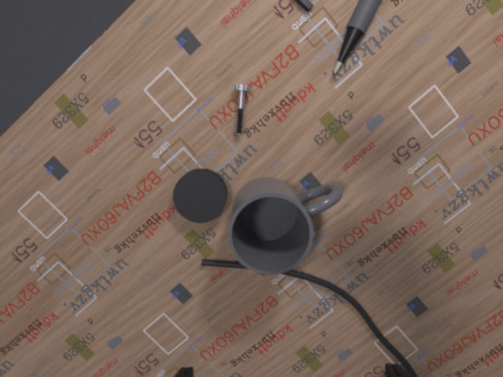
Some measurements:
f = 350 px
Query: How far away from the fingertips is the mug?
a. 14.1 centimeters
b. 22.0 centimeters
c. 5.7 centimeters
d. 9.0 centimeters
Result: b.
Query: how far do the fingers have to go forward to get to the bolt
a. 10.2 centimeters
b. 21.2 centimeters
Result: b.
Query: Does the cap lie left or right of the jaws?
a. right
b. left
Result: b.
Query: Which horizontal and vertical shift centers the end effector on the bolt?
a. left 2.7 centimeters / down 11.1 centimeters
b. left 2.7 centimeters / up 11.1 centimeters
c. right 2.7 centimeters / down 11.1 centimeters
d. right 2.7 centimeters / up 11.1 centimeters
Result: b.
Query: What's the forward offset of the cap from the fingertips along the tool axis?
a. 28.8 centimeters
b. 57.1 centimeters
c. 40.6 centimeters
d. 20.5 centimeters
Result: d.
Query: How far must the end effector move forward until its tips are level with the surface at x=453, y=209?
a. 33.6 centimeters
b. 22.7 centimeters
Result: b.
